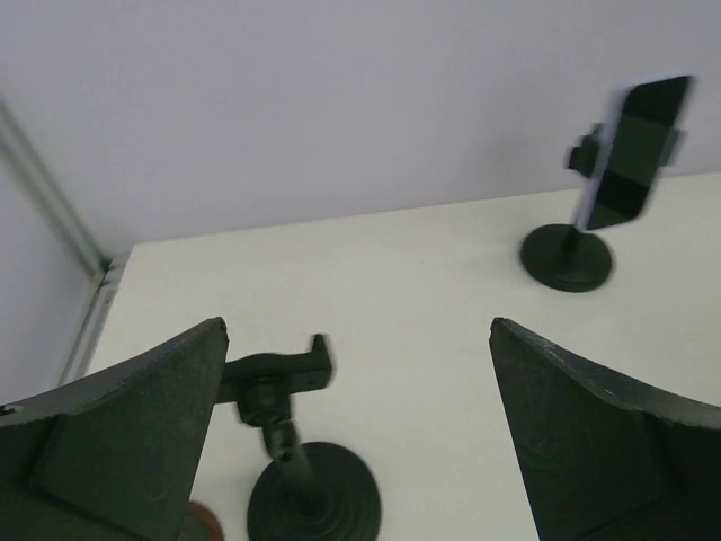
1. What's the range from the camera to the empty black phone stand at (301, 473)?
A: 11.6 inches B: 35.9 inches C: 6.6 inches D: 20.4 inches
A
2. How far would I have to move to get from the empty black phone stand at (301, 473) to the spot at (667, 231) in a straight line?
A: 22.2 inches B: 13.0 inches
A
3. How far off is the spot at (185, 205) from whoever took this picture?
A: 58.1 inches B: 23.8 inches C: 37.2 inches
B
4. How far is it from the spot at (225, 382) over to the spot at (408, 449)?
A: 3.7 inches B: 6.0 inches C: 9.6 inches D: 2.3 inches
C
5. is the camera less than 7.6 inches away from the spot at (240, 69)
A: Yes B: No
B
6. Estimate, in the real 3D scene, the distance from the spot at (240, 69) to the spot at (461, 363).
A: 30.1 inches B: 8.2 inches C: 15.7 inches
C
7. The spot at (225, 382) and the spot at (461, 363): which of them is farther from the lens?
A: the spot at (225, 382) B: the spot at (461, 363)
B
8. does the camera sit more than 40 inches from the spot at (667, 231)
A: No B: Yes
A
